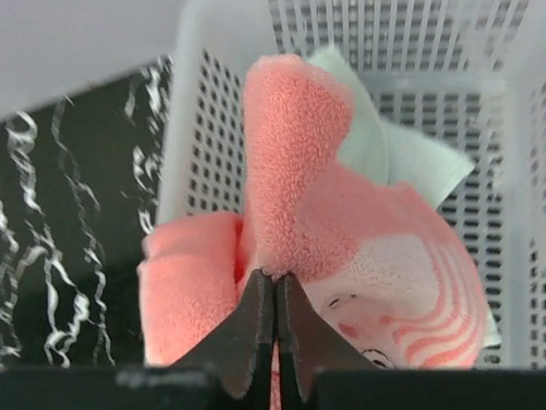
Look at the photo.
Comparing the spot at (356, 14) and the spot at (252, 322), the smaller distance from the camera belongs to the spot at (252, 322).
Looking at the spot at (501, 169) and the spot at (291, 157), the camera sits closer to the spot at (291, 157).
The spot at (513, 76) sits 35.4 cm from the camera.
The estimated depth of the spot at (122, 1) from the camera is 34.5 cm.
